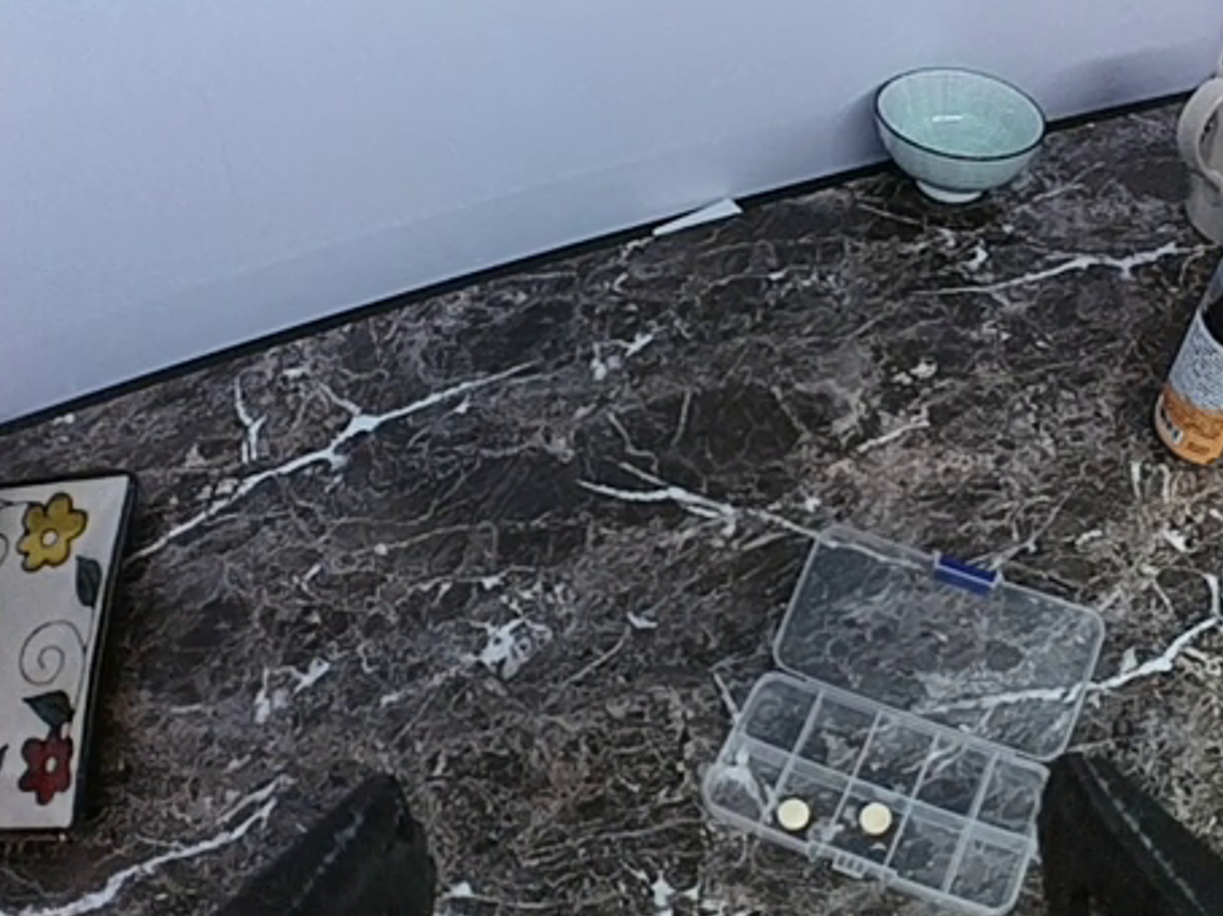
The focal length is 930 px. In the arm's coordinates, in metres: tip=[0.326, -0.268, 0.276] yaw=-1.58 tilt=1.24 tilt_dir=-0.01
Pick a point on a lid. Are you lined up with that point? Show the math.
Lid: at (917, 631)
Where the gripper would land if lowered vertically: below the image
Error right in the image ≈ 0.082 m
Error up in the image ≈ 0.163 m
Image right, in the arm's axes = (cos(yaw), sin(yaw)) = (cos(-1.58), sin(-1.58)) = (-0.009, -1.000)
Image up, in the arm's axes = (-sin(yaw), cos(yaw)) = (1.000, -0.009)
Move = error right * image right + error up * image up = 0.082 * (-0.009, -1.000) + 0.163 * (1.000, -0.009) = (0.162, -0.083) m
New position = tip + move = (0.326, -0.268) + (0.162, -0.083) = (0.488, -0.351) m
Length of the move = sqrt(0.162^2 + (-0.083)^2) = 0.182 m
Lined up (within 0.02 m)? 0.182 >= 0.02, so no
